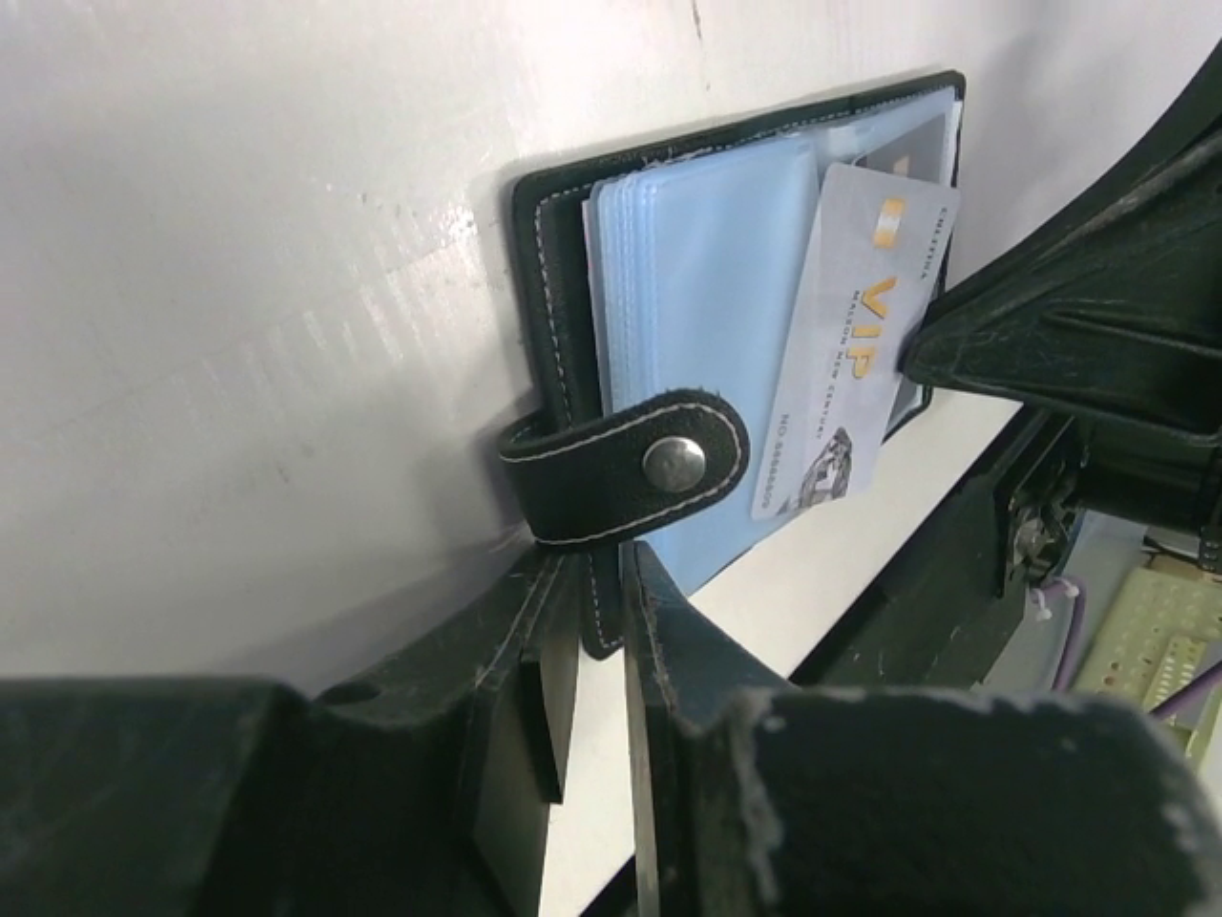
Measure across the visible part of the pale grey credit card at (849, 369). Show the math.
Real size: about 8.5 cm
Edge pixels: (818, 502), (895, 175)
Apparent size = sqrt((895 - 818)^2 + (502 - 175)^2) = 336 px
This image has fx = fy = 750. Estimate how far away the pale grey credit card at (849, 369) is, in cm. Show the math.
Distance from the camera = focal length * real size / apparent size = 750 * 8.5 / 336 = 19.0 cm
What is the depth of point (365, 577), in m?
0.12
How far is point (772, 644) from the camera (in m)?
0.23
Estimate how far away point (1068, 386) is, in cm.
20.2
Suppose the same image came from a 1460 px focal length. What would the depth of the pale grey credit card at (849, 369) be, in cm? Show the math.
Distance from the camera = focal length * real size / apparent size = 1460 * 8.5 / 336 = 36.9 cm
